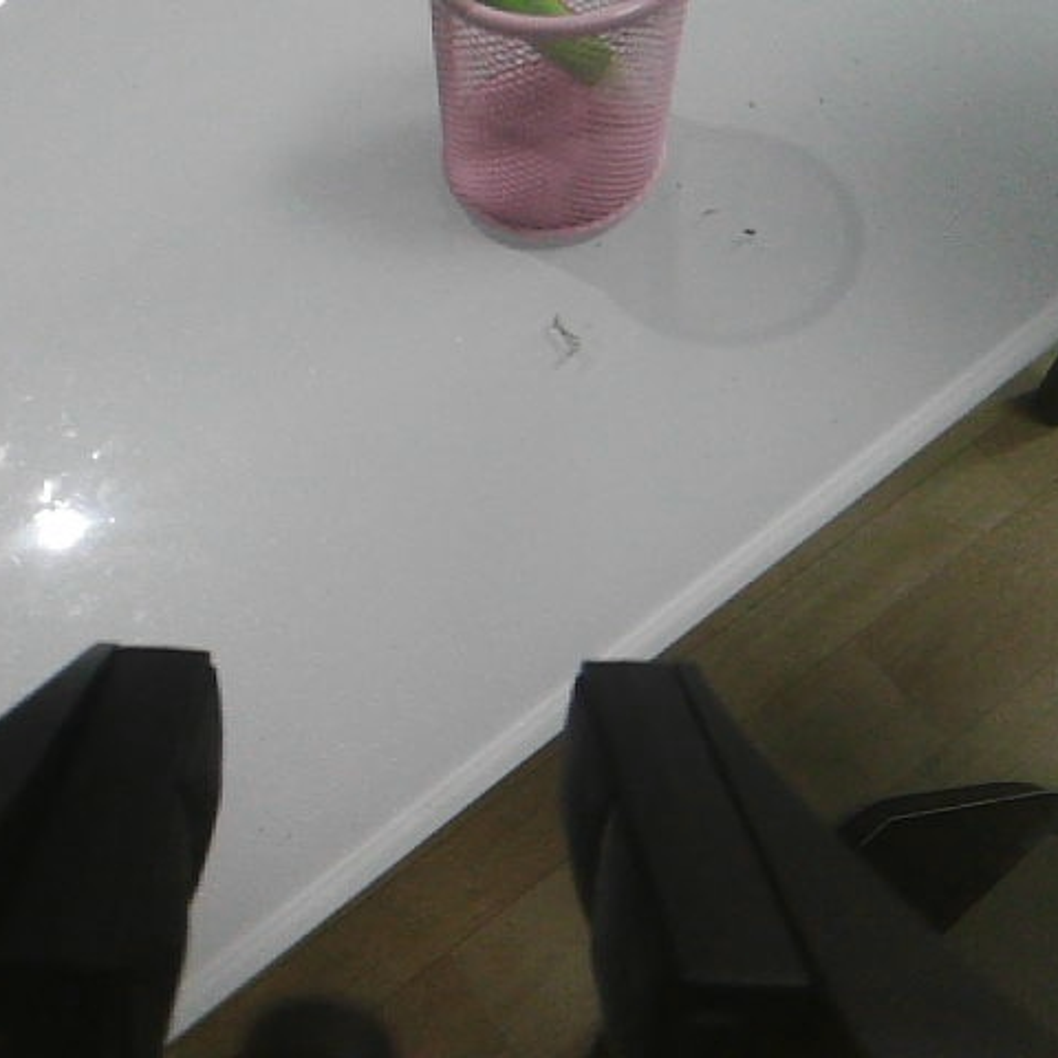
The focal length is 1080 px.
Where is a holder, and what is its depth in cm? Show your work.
Position in the image: (552, 113)
Edges: (441, 123), (666, 123)
Size in pixels = 666 - 441 = 225 px
True size ≈ 7.5 cm
Distance = focal length · true size / size in pixels = 1080 · 7.5 / 225 = 36.0 cm
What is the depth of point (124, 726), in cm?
10.0
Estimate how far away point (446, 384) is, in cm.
36.7
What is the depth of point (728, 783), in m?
0.092
